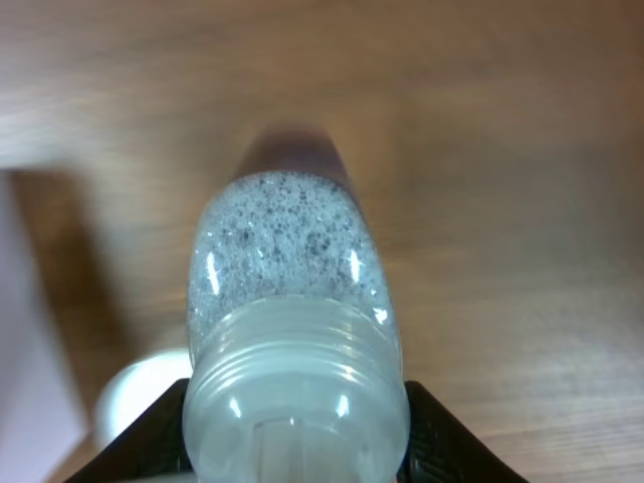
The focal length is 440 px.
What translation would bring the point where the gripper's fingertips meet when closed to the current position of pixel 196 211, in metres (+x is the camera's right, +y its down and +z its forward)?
(-0.074, -0.053, 0.172)

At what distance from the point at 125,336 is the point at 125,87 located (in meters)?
0.16

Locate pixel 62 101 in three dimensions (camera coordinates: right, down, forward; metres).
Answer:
(-0.157, -0.085, 0.255)

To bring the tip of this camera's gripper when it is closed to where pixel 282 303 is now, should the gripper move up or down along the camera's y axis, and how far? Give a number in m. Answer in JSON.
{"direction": "up", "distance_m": 0.023}

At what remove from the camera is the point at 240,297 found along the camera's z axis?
0.286 ft

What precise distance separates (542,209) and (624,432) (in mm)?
161

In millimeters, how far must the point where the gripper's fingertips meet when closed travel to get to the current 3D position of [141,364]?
231

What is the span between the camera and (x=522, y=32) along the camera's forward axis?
0.800 feet

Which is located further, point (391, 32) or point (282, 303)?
point (391, 32)

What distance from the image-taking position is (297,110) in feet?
0.83

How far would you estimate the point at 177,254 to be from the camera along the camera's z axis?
27.2 cm

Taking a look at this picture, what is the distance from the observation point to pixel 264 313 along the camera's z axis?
0.266 ft

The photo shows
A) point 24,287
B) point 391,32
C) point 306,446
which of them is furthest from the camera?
point 24,287

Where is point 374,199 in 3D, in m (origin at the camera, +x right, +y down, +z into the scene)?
(0.031, -0.025, 0.263)

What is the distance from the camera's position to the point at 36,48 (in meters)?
0.25

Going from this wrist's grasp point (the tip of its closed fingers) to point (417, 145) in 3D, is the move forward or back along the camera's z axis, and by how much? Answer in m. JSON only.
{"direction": "forward", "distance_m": 0.162}

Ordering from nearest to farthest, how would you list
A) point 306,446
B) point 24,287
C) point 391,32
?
point 306,446 < point 391,32 < point 24,287

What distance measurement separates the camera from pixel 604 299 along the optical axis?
0.27m

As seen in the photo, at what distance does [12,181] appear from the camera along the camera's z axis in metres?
0.27

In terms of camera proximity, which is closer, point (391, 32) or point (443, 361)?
point (391, 32)

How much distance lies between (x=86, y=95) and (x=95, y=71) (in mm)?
15

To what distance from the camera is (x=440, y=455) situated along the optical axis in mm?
65

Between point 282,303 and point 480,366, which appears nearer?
point 282,303

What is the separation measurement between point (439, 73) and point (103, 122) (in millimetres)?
200

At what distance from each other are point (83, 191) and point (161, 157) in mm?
55

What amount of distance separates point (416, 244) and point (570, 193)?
9.4 centimetres

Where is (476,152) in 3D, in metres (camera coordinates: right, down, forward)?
(0.090, -0.052, 0.257)
